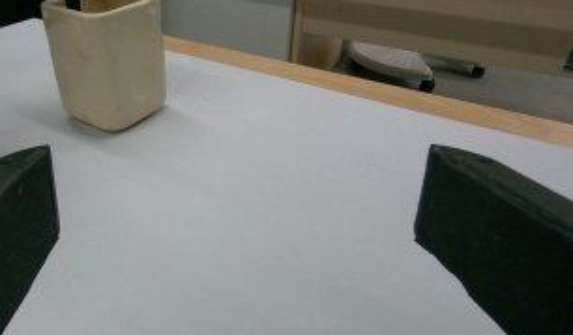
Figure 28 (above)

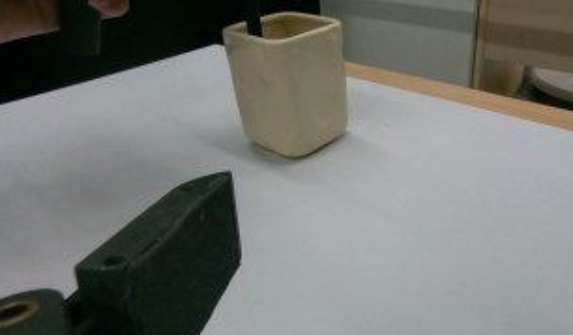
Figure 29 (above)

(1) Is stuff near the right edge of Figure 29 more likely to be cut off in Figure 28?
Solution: No
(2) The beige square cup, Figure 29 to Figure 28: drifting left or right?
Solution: Left
